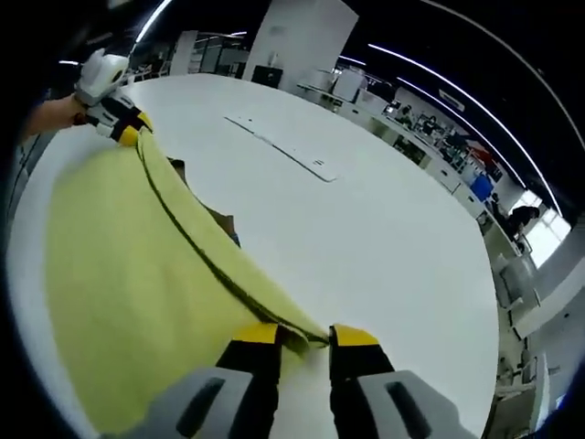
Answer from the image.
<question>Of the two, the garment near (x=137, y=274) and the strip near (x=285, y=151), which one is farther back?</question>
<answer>The strip is the farther one.</answer>
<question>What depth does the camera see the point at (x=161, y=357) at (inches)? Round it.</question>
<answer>Depth: 3 inches.</answer>
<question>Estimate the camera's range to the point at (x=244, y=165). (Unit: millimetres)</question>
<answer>Roughly 235 millimetres.</answer>
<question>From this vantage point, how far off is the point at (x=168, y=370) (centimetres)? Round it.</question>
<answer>Close to 7 centimetres.</answer>
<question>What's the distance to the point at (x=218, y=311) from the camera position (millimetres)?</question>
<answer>Looks like 111 millimetres.</answer>
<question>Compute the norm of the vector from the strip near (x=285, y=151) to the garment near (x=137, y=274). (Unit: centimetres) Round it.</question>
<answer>That's roughly 27 centimetres.</answer>
